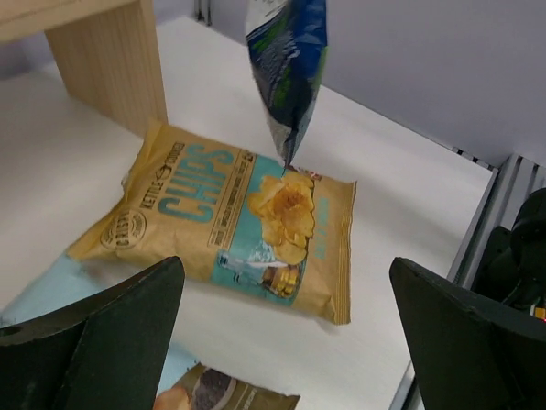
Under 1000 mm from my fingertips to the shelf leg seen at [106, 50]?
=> yes
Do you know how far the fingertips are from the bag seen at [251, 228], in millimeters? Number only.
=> 220
